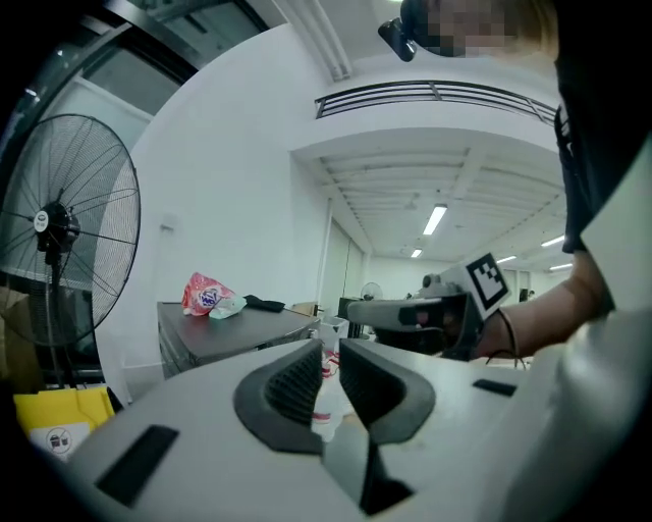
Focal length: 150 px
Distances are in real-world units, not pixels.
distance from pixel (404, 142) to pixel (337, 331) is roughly 85 inches
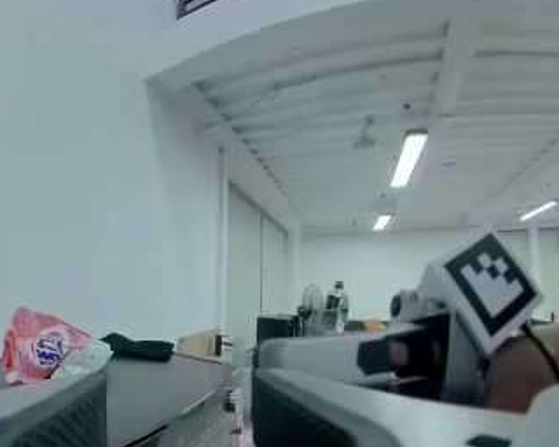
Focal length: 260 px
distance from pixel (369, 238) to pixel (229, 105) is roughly 157 inches
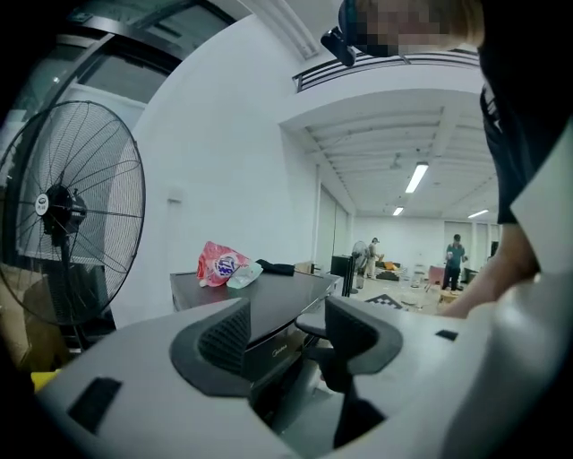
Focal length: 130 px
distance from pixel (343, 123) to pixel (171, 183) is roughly 83 inches
